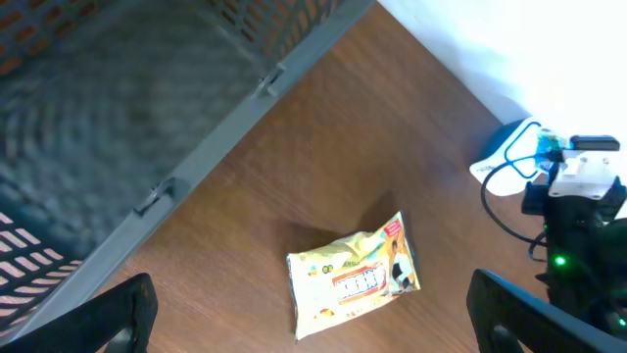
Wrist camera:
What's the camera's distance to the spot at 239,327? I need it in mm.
444

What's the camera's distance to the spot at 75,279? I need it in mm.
161

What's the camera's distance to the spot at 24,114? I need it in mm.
381

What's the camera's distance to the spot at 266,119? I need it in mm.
499

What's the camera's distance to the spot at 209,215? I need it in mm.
453

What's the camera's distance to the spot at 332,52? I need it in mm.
550

